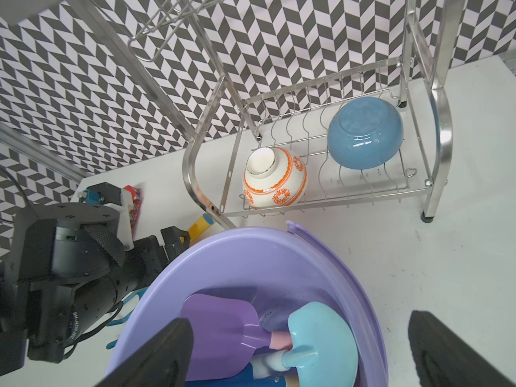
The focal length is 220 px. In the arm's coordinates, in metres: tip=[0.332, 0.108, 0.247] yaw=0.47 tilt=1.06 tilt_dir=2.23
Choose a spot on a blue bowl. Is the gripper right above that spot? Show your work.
Blue bowl: at (364, 134)
Where the gripper would land: (332, 338)
Offset right in the picture ≈ 0.065 m
Offset up in the picture ≈ 0.227 m
Picture right, in the arm's axes = (cos(yaw), sin(yaw)) = (cos(0.47), sin(0.47)) = (0.892, 0.453)
Picture up, in the arm's axes = (-sin(yaw), cos(yaw)) = (-0.453, 0.892)
Move = offset right × picture right + offset up × picture up = 0.065 × (0.892, 0.453) + 0.227 × (-0.453, 0.892) = (-0.045, 0.232) m
Goal = tip + move = (0.332, 0.108) + (-0.045, 0.232) = (0.287, 0.340) m
Distance to move = √((-0.045)² + 0.232²) = 0.236 m
Lined up (within 0.02 m)? 0.236 ≥ 0.02, so no
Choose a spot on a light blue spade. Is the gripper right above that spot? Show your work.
Light blue spade: at (323, 337)
Where the gripper would land: (332, 338)
Offset right in the picture ≈ -0.008 m
Offset up in the picture ≈ 0.002 m
Picture right, in the arm's axes = (cos(yaw), sin(yaw)) = (cos(0.47), sin(0.47)) = (0.892, 0.453)
Picture up, in the arm's axes = (-sin(yaw), cos(yaw)) = (-0.453, 0.892)
Move = offset right × picture right + offset up × picture up = -0.008 × (0.892, 0.453) + 0.002 × (-0.453, 0.892) = (-0.008, -0.002) m
Goal = tip + move = (0.332, 0.108) + (-0.008, -0.002) = (0.324, 0.106) m
Distance to move = √((-0.008)² + (-0.002)²) = 0.008 m
Lined up (within 0.02 m)? 0.008 < 0.02, so yes
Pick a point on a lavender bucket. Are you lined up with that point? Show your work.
Lavender bucket: at (260, 257)
Where the gripper would land: (332, 338)
Offset right in the picture ≈ -0.060 m
Offset up in the picture ≈ 0.064 m
Picture right, in the arm's axes = (cos(yaw), sin(yaw)) = (cos(0.47), sin(0.47)) = (0.892, 0.453)
Picture up, in the arm's axes = (-sin(yaw), cos(yaw)) = (-0.453, 0.892)
Move = offset right × picture right + offset up × picture up = -0.060 × (0.892, 0.453) + 0.064 × (-0.453, 0.892) = (-0.083, 0.030) m
Goal = tip + move = (0.332, 0.108) + (-0.083, 0.030) = (0.249, 0.138) m
Distance to move = √((-0.083)² + 0.030²) = 0.088 m
Lined up (within 0.02 m)? 0.088 ≥ 0.02, so no
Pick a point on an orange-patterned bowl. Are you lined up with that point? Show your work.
Orange-patterned bowl: at (274, 180)
Where the gripper would land: (332, 338)
Offset right in the picture ≈ -0.065 m
Offset up in the picture ≈ 0.182 m
Picture right, in the arm's axes = (cos(yaw), sin(yaw)) = (cos(0.47), sin(0.47)) = (0.892, 0.453)
Picture up, in the arm's axes = (-sin(yaw), cos(yaw)) = (-0.453, 0.892)
Move = offset right × picture right + offset up × picture up = -0.065 × (0.892, 0.453) + 0.182 × (-0.453, 0.892) = (-0.140, 0.133) m
Goal = tip + move = (0.332, 0.108) + (-0.140, 0.133) = (0.192, 0.241) m
Distance to move = √((-0.140)² + 0.133²) = 0.193 m
Lined up (within 0.02 m)? 0.193 ≥ 0.02, so no
